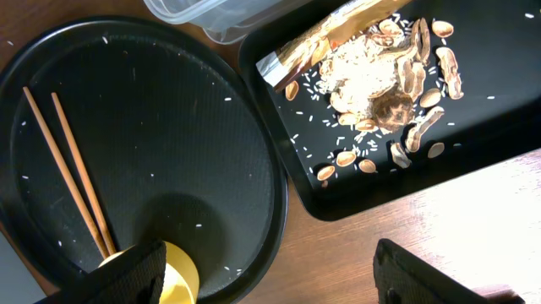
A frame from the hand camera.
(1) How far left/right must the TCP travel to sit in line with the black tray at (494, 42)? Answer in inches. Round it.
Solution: Right: 8 in.
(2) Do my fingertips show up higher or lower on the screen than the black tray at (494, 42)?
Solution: Lower.
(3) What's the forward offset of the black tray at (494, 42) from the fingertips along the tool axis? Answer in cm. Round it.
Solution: Roughly 19 cm.
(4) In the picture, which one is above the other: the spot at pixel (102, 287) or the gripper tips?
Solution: The gripper tips.
